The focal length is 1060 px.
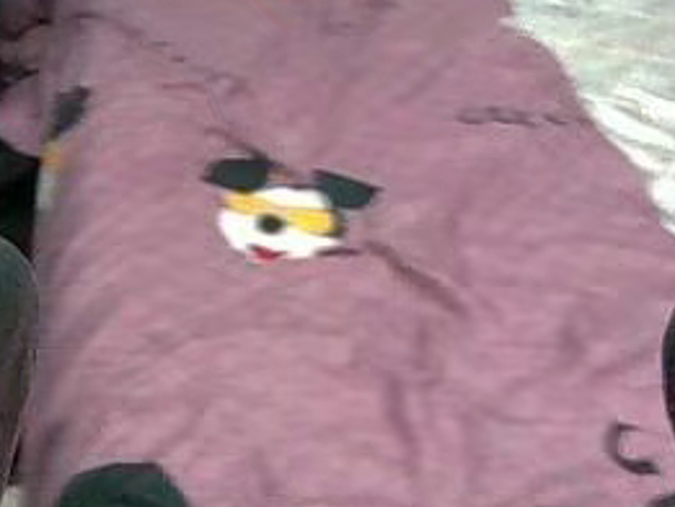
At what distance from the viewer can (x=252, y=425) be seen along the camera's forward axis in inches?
23.64

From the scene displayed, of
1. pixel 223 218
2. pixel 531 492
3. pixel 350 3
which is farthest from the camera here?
pixel 350 3

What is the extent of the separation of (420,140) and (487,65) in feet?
0.425

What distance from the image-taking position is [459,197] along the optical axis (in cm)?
77.3

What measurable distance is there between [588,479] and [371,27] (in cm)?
57.2

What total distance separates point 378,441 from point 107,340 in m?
0.196

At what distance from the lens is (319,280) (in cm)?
70.9

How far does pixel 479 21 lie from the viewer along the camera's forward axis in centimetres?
99.1

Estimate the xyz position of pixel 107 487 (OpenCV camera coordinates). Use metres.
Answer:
(-0.127, 0.128, 0.576)

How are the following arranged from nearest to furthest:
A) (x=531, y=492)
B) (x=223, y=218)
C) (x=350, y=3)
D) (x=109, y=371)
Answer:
(x=531, y=492) → (x=109, y=371) → (x=223, y=218) → (x=350, y=3)

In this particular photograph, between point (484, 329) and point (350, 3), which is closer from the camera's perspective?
point (484, 329)

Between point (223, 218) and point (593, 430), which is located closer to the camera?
point (593, 430)

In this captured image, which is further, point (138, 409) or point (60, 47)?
point (60, 47)

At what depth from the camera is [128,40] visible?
1008 mm

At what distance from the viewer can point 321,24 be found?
101.9 centimetres

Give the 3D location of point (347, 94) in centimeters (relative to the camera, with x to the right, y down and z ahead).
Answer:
(0.8, -13.7, 90.5)

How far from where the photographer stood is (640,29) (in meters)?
1.044

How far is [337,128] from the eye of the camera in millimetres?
862

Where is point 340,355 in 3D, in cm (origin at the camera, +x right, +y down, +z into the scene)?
(0.1, 6.2, 64.4)

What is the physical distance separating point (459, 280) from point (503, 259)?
0.037 meters

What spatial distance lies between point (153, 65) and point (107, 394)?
1.379 ft

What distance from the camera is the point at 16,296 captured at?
0.315 ft

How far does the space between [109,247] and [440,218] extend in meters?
0.239
